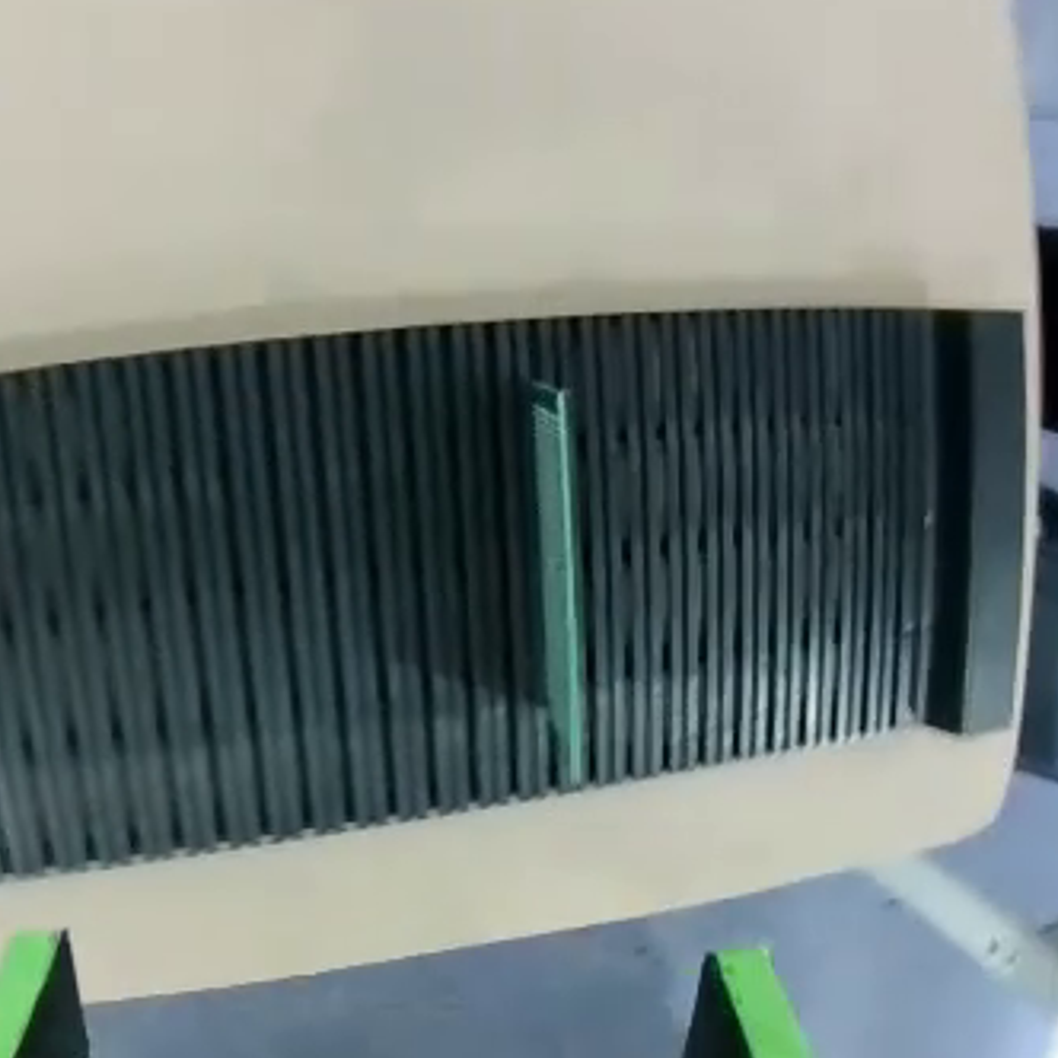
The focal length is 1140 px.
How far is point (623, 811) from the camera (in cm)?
46.1
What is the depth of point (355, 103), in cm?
37.2
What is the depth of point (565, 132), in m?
0.39
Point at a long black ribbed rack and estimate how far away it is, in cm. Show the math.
Location: (307, 623)
Opposite edges: (357, 333), (441, 810)
Apparent size = √((441 − 357)² + (810 − 333)²) = 484 px
Actual size ≈ 17.5 cm
Depth = focal length × actual size ÷ apparent size = 1140 × 17.5 ÷ 484 = 41.2 cm
